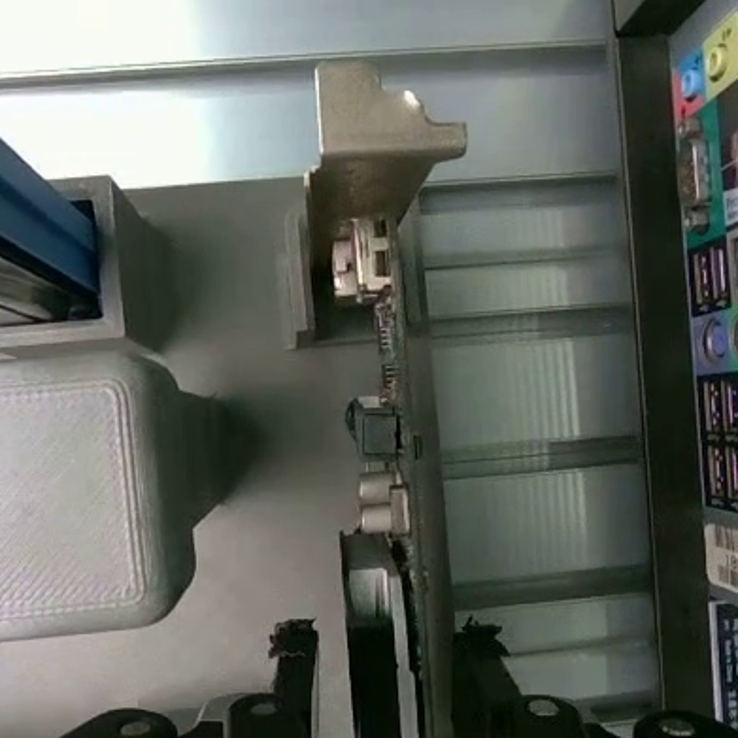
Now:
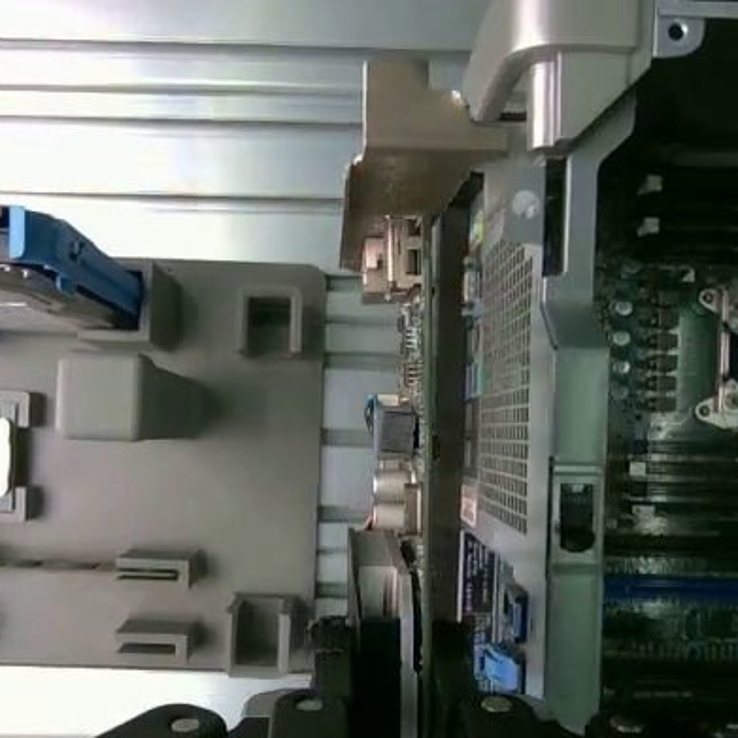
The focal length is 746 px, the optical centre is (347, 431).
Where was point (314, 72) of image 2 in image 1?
out of view
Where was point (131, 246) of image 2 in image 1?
[65, 176]
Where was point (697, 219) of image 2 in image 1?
out of view
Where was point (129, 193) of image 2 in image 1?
[50, 83]
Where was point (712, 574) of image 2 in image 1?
out of view
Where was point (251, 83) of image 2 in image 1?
out of view
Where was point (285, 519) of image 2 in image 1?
hidden
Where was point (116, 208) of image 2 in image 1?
[29, 112]
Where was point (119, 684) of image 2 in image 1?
out of view
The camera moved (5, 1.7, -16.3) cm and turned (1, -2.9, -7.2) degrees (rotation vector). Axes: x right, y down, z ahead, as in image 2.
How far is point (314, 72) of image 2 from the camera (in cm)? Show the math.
In image 1: out of view, so can't triangulate
Depth ≈ 38.0 cm
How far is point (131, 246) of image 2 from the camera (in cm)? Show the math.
In image 1: (65, 176)
Lens distortion: small
Without the rotation = (65, 176) rotated by (-1, 2.9, 7.2) degrees = (141, 164)
Parallax in y = 164 - 246 = -82 px
Pixels from centre = 164 - 431 = -267 px
Depth = (focal length × move down - pixels from centre × move ahead) / parallax = (746 × 1.7 - (-267) × (-16.3)) / (-82) = (1268.2 - 4352.1) / (-82) = -3083.9 / (-82) = 37.6 cm
